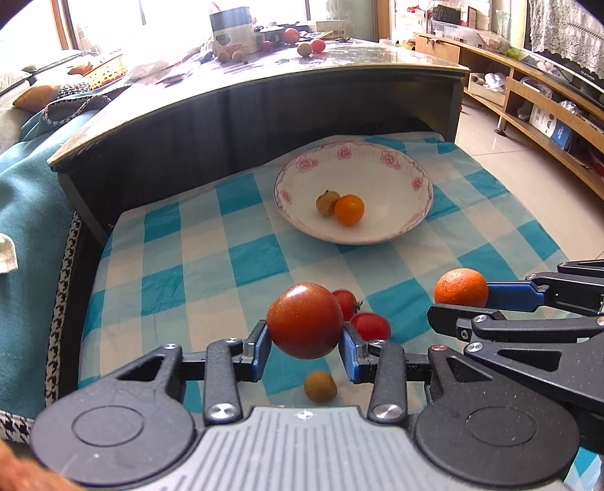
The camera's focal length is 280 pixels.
pixel 137,186 z distance from camera (mm)	329
distance between pixel 137,186 and pixel 292,250 (mm)	240
camera range to pixel 140,102 (mm)	313
estimated depth of pixel 82,245 (mm)	318
estimated depth of pixel 446,252 (mm)	264
depth at pixel 102,383 (mm)	60
